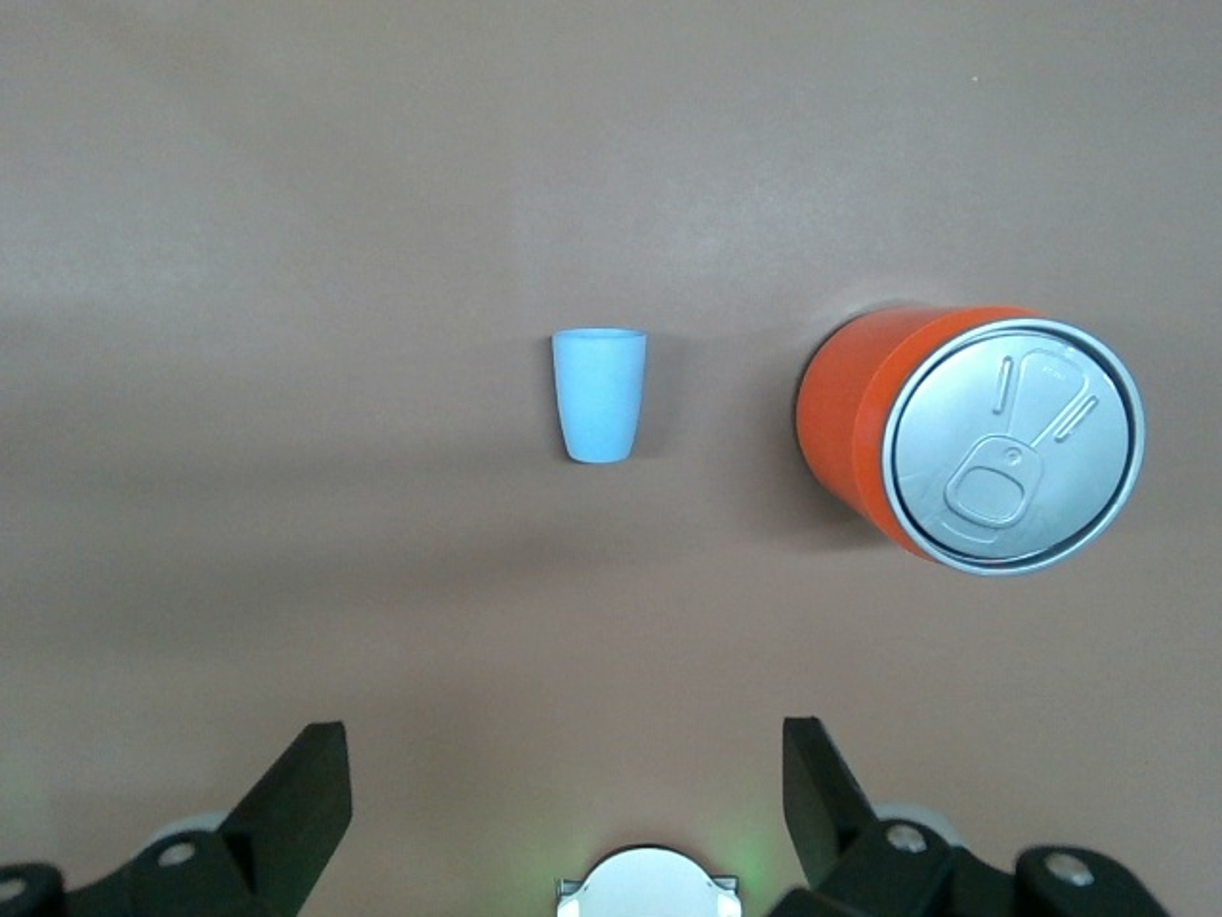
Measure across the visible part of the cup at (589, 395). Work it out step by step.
Real size ≈ 7.1 cm
Opposite edges: (556, 395), (642, 395)
Size in the image = 642 - 556 = 86 px
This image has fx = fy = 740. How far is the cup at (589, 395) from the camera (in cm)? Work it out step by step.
Depth = focal length × real size / size in the image = 740 × 7.1 / 86 = 61.1 cm
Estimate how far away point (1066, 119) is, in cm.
60.6
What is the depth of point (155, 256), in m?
0.646
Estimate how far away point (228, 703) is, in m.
0.734
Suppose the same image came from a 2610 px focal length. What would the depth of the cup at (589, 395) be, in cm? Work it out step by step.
Depth = focal length × real size / size in the image = 2610 × 7.1 / 86 = 215.5 cm
